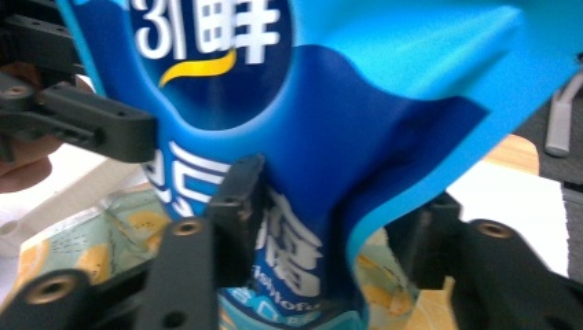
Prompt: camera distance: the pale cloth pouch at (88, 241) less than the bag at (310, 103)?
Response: no

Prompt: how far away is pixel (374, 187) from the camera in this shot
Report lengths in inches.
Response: approximately 3.0 in

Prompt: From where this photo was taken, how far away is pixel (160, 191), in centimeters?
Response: approximately 13.7 cm

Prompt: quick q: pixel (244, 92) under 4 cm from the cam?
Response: no

